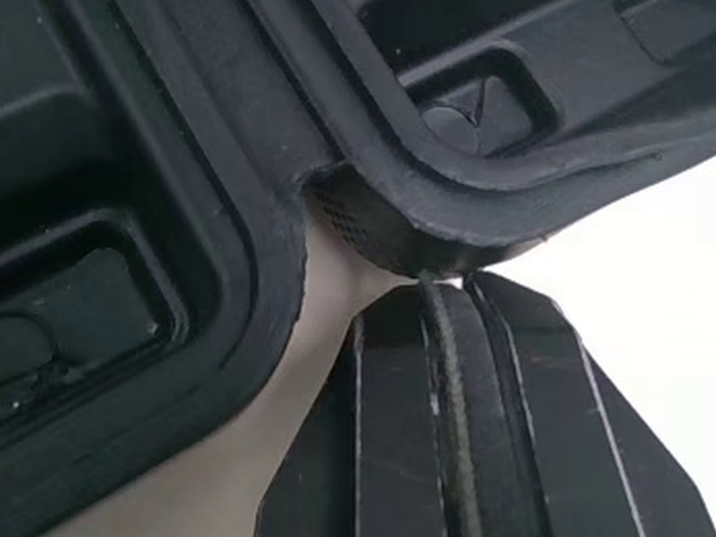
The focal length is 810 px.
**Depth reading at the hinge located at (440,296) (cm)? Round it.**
8 centimetres

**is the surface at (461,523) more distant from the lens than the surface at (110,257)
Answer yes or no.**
no

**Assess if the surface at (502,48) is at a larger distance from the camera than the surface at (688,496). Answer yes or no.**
yes

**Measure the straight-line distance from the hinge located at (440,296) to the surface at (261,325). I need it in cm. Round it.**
2 centimetres

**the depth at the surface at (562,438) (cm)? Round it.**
7 centimetres

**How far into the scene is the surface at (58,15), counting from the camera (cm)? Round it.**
8 centimetres

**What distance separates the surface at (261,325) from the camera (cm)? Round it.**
7 centimetres

